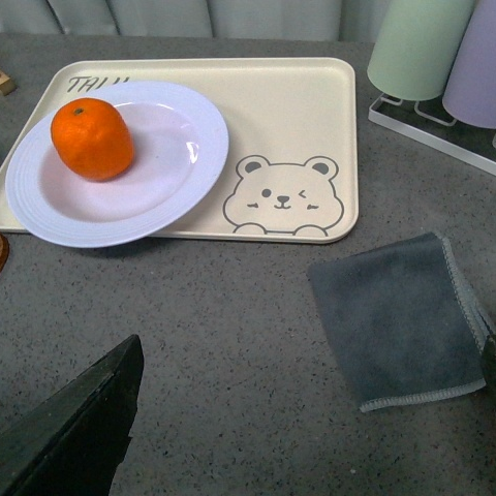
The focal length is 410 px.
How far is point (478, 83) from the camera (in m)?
0.33
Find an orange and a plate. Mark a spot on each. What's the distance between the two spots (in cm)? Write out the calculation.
Orange: pixel (93, 142), depth ≈ 37.6 cm
Plate: pixel (178, 128), depth ≈ 44.3 cm
Difference across the image ≈ 7.1 cm
Depth difference = 44.3 - 37.6 = 6.7 cm
Total distance = sqrt(difference across the image^2 + depth difference^2) = sqrt(7.1^2 + 6.7^2) = 9.8 cm
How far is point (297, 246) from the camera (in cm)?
37.1
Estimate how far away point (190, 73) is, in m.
0.52
